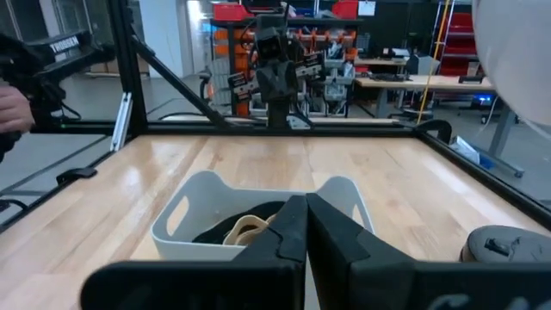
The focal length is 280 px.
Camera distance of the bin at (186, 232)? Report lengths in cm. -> roughly 31cm
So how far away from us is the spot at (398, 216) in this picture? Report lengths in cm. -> roughly 40cm
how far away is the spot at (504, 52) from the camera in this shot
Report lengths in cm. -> roughly 16cm
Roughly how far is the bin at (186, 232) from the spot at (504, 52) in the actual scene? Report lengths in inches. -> roughly 12in
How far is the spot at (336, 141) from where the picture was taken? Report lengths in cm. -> roughly 68cm
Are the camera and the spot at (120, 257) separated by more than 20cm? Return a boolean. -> true
